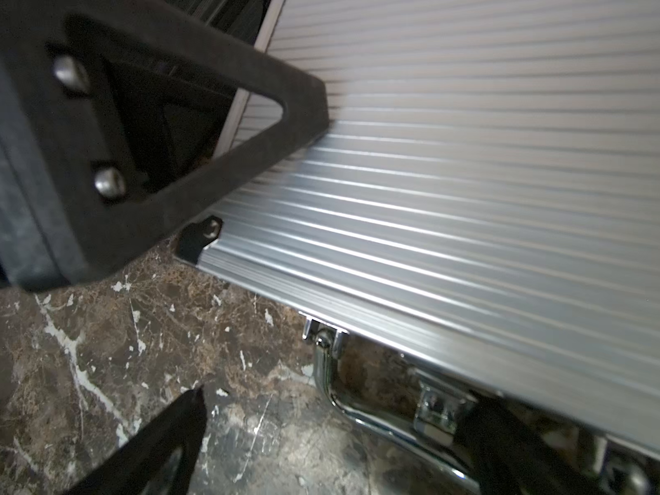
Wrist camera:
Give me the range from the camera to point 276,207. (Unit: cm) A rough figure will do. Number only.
10
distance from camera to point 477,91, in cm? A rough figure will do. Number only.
9
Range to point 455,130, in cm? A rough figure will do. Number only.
9
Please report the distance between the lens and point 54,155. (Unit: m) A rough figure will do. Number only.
0.06
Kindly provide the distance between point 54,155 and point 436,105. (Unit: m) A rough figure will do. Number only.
0.10
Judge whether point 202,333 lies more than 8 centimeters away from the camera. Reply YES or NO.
YES.
